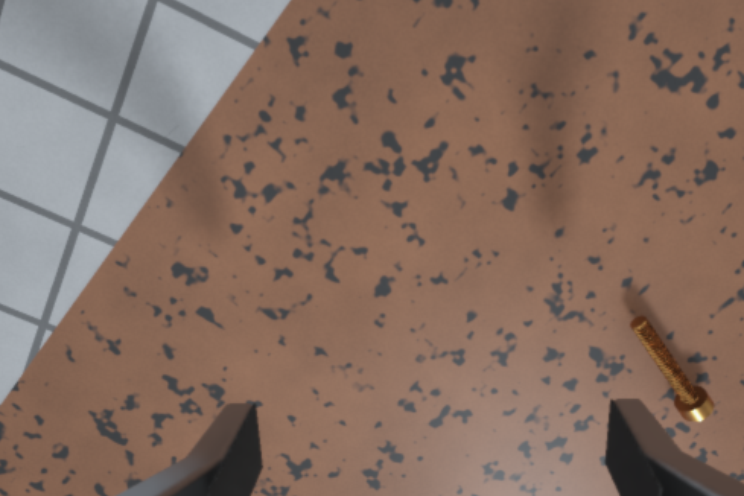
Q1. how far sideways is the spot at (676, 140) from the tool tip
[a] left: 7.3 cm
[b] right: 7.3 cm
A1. [b] right: 7.3 cm

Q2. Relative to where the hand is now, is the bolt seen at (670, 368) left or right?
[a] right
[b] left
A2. [a] right

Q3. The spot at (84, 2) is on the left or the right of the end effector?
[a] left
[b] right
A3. [a] left

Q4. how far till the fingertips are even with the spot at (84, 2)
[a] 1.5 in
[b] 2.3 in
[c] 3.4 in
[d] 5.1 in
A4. [a] 1.5 in

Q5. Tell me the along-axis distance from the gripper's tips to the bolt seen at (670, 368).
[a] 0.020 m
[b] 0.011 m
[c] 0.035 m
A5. [c] 0.035 m

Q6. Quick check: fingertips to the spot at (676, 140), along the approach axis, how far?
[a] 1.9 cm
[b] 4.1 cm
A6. [b] 4.1 cm

